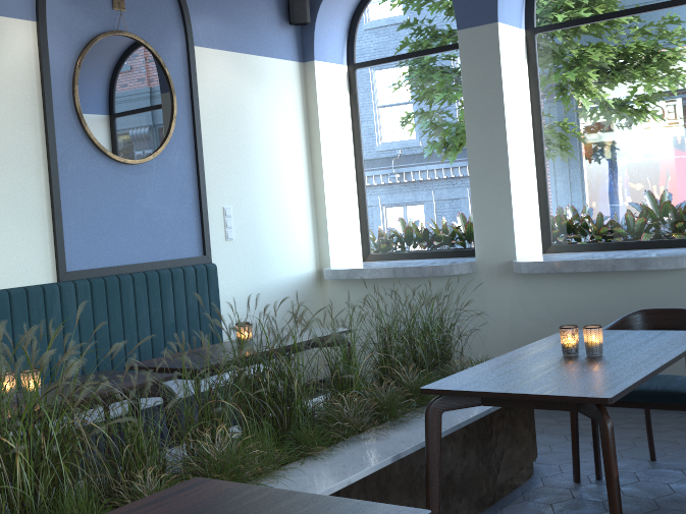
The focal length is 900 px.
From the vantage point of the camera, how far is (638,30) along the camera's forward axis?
6.28 m

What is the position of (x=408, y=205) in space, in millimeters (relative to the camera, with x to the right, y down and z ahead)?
(536, -430, 7448)

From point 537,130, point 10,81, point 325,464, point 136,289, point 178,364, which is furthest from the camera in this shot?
point 537,130

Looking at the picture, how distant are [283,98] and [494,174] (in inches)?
70.9

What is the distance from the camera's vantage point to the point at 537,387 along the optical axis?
10.4ft

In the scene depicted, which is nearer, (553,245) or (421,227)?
(553,245)

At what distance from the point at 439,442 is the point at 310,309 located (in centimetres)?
400

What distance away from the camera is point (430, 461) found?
3.31 meters

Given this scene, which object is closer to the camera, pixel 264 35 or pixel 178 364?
pixel 178 364

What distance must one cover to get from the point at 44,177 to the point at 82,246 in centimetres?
48

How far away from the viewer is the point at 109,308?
5474mm

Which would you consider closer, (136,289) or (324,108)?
(136,289)

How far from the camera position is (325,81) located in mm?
7379

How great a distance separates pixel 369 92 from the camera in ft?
24.8

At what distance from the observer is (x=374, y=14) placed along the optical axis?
24.5 ft

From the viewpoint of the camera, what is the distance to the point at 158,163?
5.95 metres

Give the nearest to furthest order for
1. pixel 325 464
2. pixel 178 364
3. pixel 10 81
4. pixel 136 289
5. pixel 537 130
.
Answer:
pixel 325 464, pixel 178 364, pixel 10 81, pixel 136 289, pixel 537 130

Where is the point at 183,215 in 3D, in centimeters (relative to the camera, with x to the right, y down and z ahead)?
(-108, -29, 613)

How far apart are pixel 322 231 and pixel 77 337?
259 centimetres

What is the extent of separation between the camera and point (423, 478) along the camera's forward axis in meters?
3.73

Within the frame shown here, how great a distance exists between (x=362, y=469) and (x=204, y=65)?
385 cm

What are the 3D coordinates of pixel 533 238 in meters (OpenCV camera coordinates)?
(1.40, -0.14, 6.67)

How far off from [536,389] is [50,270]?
3179 mm
